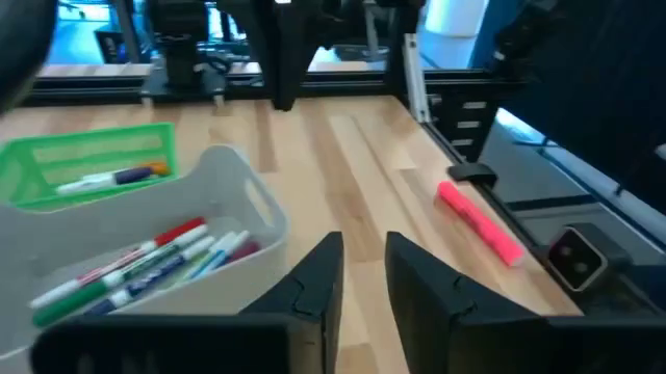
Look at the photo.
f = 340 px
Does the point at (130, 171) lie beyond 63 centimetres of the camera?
no

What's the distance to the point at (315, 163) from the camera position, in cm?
Roughly 43.8 centimetres from the viewpoint.

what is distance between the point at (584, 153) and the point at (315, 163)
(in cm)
It comes to 223.2 centimetres.

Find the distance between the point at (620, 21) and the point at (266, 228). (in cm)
~229.1 centimetres

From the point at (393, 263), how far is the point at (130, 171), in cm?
Straight line: 35.6 centimetres.

